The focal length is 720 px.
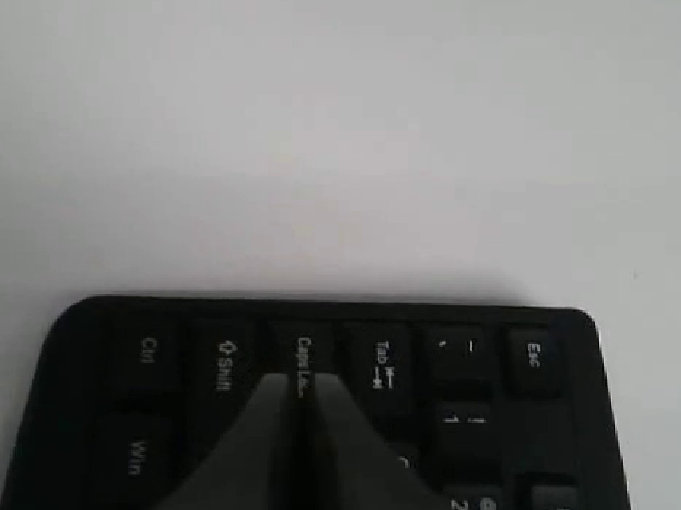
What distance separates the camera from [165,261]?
199mm

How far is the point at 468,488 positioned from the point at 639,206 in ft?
0.39

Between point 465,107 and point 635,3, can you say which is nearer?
point 465,107

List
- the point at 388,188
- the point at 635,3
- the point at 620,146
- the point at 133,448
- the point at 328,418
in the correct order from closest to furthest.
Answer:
the point at 328,418 → the point at 133,448 → the point at 388,188 → the point at 620,146 → the point at 635,3

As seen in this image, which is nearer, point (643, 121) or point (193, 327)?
point (193, 327)

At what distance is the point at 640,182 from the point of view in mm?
242

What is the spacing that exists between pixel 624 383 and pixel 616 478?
42mm

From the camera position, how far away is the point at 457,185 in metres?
0.23

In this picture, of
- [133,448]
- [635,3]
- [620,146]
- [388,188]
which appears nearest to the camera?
[133,448]

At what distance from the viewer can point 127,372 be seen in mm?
166

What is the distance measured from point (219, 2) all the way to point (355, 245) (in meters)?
0.10

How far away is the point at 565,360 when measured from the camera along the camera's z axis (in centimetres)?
18.5

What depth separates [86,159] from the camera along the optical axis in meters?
0.21

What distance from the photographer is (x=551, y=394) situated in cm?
17.9

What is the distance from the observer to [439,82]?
0.25m

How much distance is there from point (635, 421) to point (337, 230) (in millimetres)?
97

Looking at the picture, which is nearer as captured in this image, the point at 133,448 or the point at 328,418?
the point at 328,418

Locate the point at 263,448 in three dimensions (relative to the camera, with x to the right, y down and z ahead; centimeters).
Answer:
(-1.0, 2.4, 9.0)

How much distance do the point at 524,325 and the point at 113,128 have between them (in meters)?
0.13

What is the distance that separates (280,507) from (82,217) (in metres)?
0.14

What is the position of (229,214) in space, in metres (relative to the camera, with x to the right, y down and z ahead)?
(-0.033, -0.012, 0.210)

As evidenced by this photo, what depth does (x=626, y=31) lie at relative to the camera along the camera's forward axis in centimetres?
27.1

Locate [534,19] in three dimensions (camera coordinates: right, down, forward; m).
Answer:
(0.069, -0.084, 0.266)
